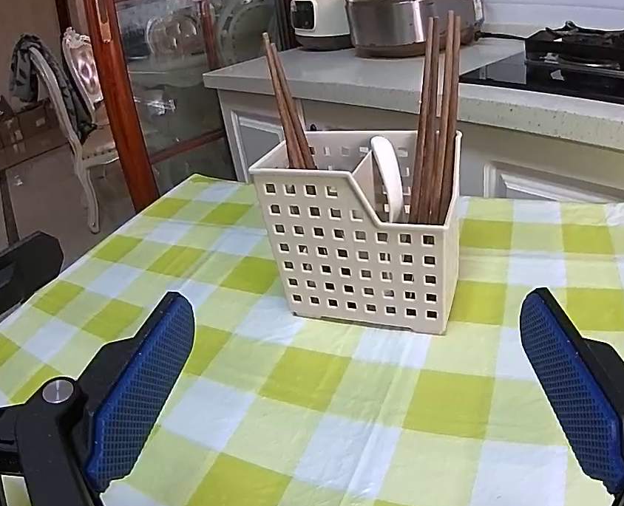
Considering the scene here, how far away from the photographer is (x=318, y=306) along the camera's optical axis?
394mm

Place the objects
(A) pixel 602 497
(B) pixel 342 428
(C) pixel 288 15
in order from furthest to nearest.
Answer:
1. (C) pixel 288 15
2. (B) pixel 342 428
3. (A) pixel 602 497

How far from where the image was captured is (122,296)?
0.481 metres

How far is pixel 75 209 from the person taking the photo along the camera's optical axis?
2.718 metres

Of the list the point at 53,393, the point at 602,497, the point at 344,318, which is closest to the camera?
the point at 53,393

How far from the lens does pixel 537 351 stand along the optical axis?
0.111 metres

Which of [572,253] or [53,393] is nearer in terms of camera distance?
[53,393]

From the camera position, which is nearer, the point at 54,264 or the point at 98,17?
the point at 54,264

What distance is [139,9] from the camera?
3.665 feet

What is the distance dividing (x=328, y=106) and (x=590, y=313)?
671 millimetres

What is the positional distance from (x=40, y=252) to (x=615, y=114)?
0.589 meters

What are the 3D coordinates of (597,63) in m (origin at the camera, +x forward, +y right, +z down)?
(0.612, 0.481, -0.307)

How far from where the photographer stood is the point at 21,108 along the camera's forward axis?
4.519 m

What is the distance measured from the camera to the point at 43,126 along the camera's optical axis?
15.667 feet

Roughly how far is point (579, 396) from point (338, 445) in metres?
0.234

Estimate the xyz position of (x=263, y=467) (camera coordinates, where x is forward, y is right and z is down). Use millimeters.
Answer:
(286, -35, 147)

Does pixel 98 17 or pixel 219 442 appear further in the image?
pixel 98 17

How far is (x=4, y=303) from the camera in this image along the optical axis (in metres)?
0.128

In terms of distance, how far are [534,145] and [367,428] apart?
46.8 centimetres

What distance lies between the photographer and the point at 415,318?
0.358 metres

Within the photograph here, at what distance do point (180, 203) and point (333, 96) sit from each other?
0.356 m

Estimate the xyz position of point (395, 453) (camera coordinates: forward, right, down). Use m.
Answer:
(0.279, 0.051, 0.134)

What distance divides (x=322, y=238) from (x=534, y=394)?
196 millimetres
